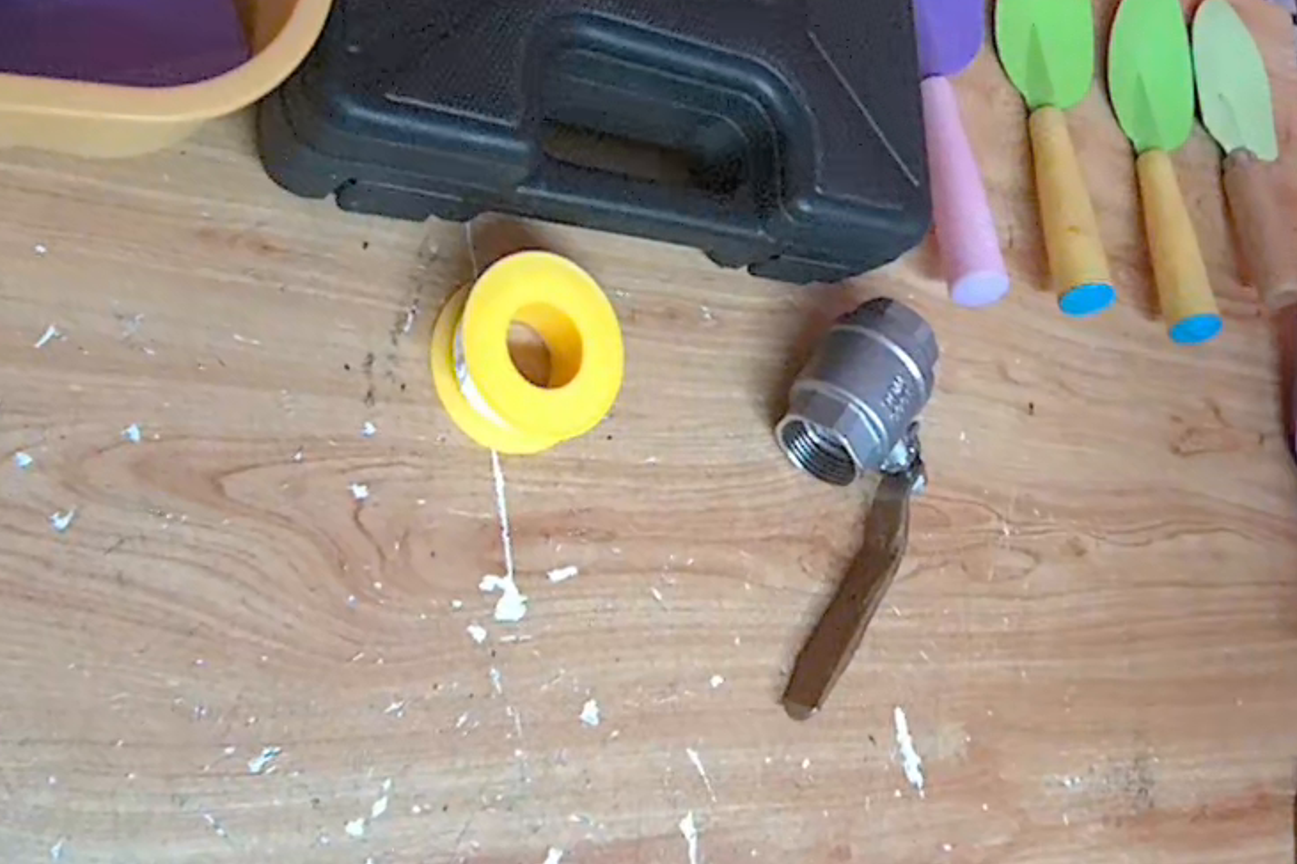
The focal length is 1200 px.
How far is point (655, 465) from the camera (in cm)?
42.4
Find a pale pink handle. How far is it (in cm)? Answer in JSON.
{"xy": [982, 277], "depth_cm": 49.5}
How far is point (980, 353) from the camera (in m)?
0.54
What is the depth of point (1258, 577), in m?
0.62
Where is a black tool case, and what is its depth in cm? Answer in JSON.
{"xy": [627, 18], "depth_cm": 37.8}
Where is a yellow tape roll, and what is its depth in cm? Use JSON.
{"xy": [520, 410], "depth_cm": 37.2}
